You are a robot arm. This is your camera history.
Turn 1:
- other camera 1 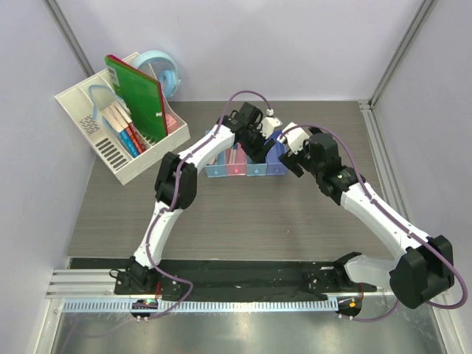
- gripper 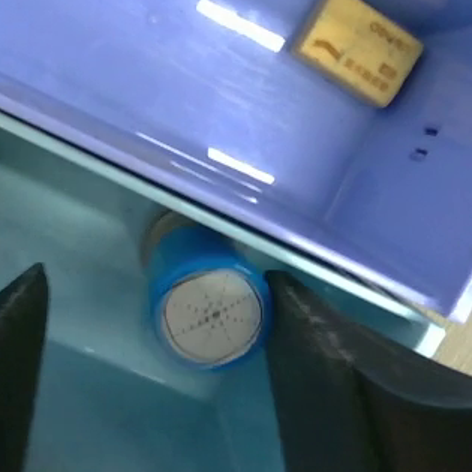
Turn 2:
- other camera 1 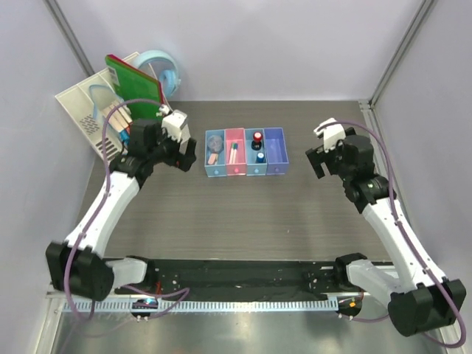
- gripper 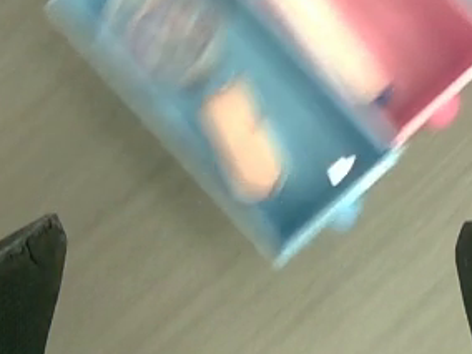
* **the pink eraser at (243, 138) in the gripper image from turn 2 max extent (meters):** 0.061
